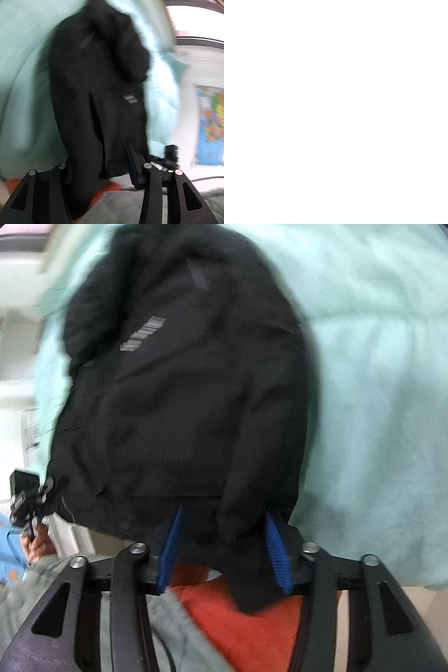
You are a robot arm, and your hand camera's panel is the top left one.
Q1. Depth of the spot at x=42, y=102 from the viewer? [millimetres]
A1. 149 millimetres

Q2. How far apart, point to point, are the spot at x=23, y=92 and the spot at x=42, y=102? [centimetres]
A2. 3.9 centimetres

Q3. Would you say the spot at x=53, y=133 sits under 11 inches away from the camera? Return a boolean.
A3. true

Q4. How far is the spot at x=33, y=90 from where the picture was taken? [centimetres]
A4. 13.4 centimetres

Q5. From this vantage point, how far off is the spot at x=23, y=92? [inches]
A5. 4.7 inches

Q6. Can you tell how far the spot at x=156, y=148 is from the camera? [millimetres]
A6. 701 millimetres

